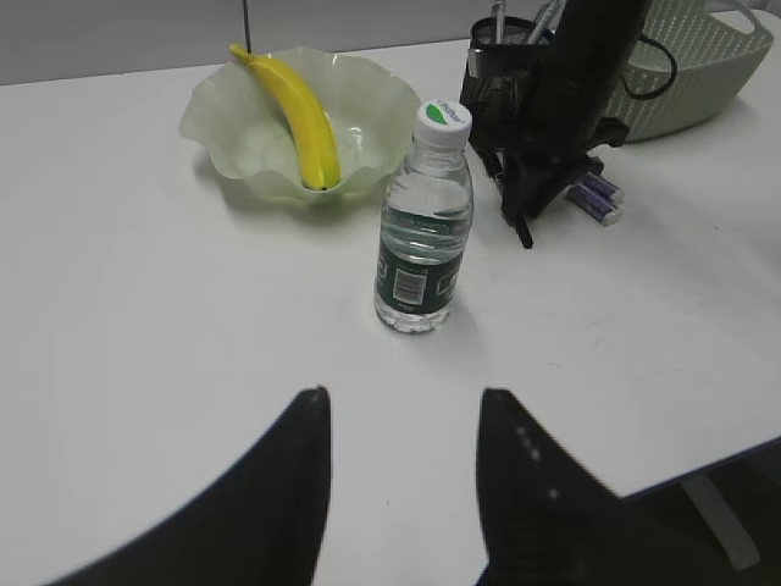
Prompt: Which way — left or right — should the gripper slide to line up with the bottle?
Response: Right.

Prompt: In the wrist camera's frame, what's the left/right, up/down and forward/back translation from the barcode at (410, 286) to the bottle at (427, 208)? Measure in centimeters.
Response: Right 0.9 centimetres / up 4.8 centimetres / back 4.1 centimetres.

